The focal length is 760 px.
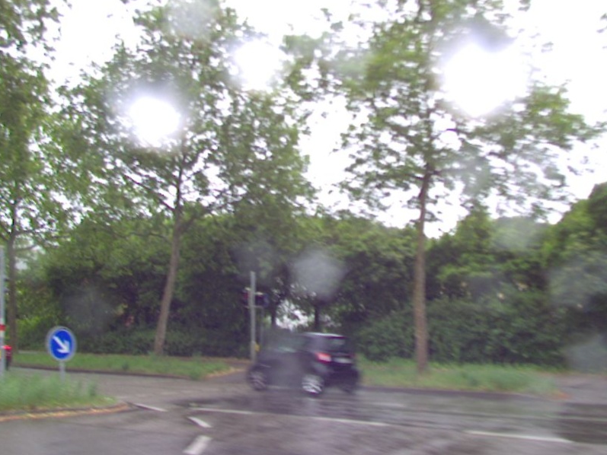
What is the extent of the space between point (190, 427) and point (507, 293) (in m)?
18.3

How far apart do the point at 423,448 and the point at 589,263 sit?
25.8 feet

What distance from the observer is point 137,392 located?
64.4ft

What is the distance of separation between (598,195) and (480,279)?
5.27 meters

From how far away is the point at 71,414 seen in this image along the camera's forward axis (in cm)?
1377

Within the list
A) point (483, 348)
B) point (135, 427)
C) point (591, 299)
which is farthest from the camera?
point (483, 348)

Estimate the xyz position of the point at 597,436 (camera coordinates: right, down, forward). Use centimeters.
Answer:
(914, 630, 2325)

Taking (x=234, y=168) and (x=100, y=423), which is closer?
(x=100, y=423)

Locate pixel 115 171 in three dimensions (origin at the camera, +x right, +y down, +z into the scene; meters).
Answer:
(-6.38, -1.82, 26.00)

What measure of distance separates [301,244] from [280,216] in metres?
5.32

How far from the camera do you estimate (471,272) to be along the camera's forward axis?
28462mm

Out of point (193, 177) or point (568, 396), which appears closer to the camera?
point (568, 396)

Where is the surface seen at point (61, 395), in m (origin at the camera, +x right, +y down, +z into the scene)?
(-4.64, 3.12, 14.27)

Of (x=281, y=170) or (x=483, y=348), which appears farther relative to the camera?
(x=281, y=170)

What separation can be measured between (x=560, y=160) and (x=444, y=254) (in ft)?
42.1

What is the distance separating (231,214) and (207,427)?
67.1 ft

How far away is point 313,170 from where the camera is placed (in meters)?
27.8

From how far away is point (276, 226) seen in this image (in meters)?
30.3

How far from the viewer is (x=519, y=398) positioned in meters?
17.6

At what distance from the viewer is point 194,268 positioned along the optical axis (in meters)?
35.0

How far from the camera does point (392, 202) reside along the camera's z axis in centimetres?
2540

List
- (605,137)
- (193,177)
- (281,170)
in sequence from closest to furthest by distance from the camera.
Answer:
(605,137), (193,177), (281,170)

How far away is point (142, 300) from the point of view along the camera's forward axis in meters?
38.8
